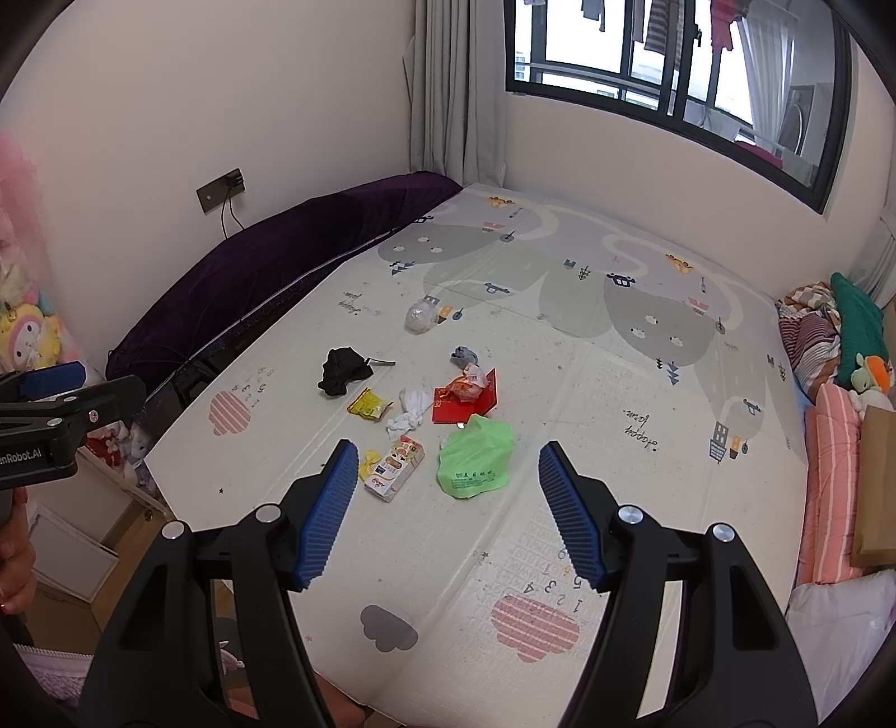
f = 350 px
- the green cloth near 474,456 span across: 5 inches
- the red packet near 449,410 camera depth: 27 inches
